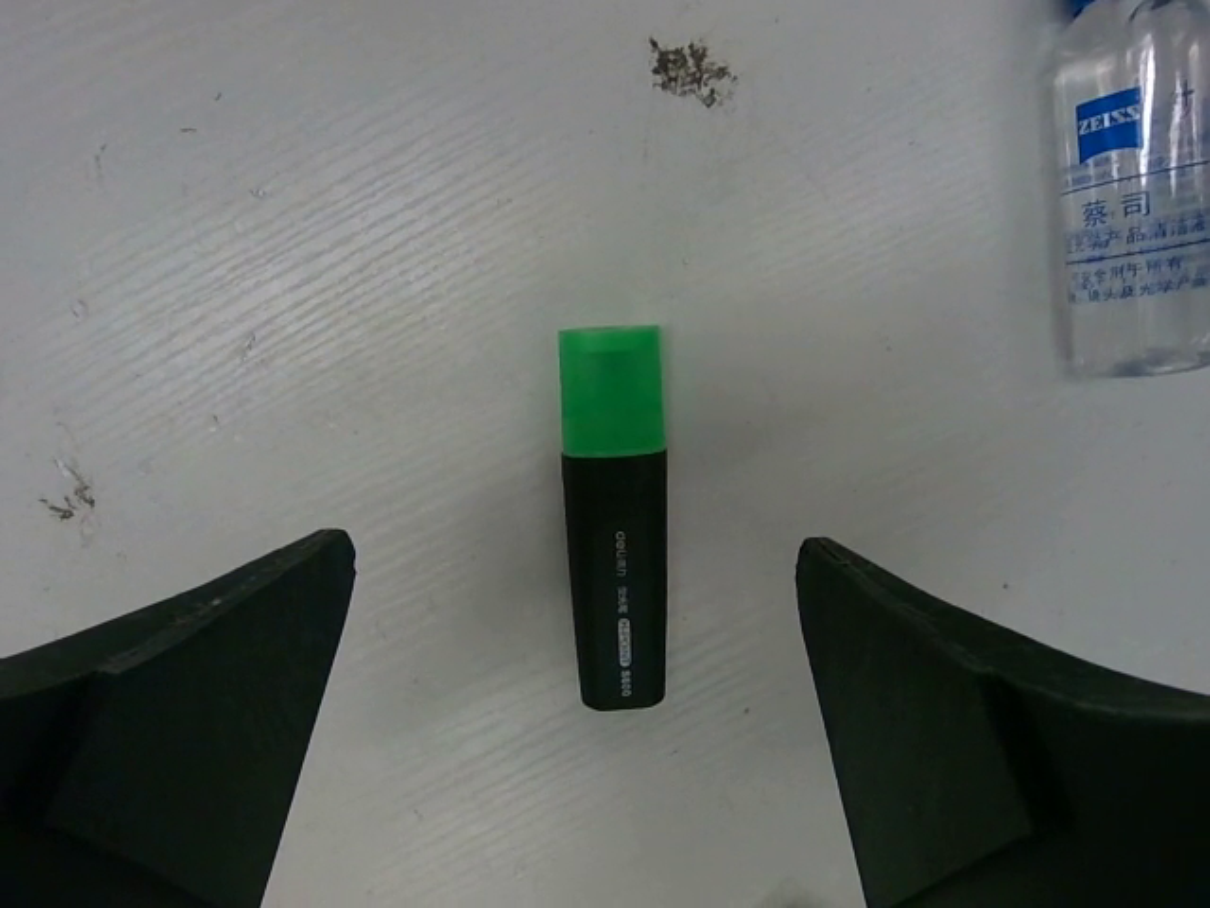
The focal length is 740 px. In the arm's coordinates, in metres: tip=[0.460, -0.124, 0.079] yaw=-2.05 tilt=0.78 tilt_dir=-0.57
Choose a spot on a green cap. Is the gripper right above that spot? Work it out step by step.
Green cap: at (613, 394)
Where the gripper would land: (562, 511)
Gap right in the image ≈ 0.013 m
Gap up in the image ≈ 0.030 m
Image right, in the arm's axes = (cos(yaw), sin(yaw)) = (cos(-2.05), sin(-2.05)) = (-0.461, -0.887)
Image up, in the arm's axes = (-sin(yaw), cos(yaw)) = (0.887, -0.461)
Move = gap right * image right + gap up * image up = 0.013 * (-0.461, -0.887) + 0.030 * (0.887, -0.461) = (0.021, -0.025) m
Target = tip + move = (0.460, -0.124) + (0.021, -0.025) = (0.481, -0.149) m
Length of the move = sqrt(0.021^2 + (-0.025)^2) = 0.033 m
Lined up (within 0.02 m)? 0.033 >= 0.02, so no
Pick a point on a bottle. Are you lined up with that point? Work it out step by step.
Bottle: at (1129, 209)
Where the gripper would land: (562, 511)
Gap right in the image ≈ 0.133 m
Gap up in the image ≈ 0.075 m
Image right, in the arm's axes = (cos(yaw), sin(yaw)) = (cos(-2.05), sin(-2.05)) = (-0.461, -0.887)
Image up, in the arm's axes = (-sin(yaw), cos(yaw)) = (0.887, -0.461)
Move = gap right * image right + gap up * image up = 0.133 * (-0.461, -0.887) + 0.075 * (0.887, -0.461) = (0.005, -0.153) m
Target = tip + move = (0.460, -0.124) + (0.005, -0.153) = (0.465, -0.277) m
Length of the move = sqrt(0.005^2 + (-0.153)^2) = 0.153 m
Lined up (within 0.02 m)? 0.153 >= 0.02, so no
